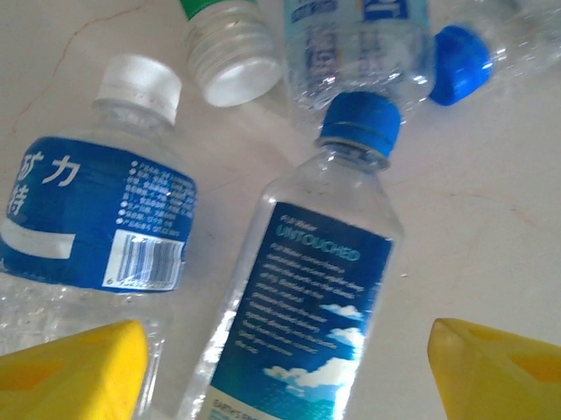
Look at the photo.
[request] Give me the direct distance from the blue-capped bottle at (307, 290) to the white-capped bottle at (88, 220).
[reply] The distance is about 7.0 centimeters.
[request] How far does point (404, 13) lie from the point of view of this shot?
[reply] It's 11.8 centimeters away.
[request] In this picture, how far from the camera is the blue-capped bottle at (307, 290)?
[reply] Depth: 10.4 centimeters.
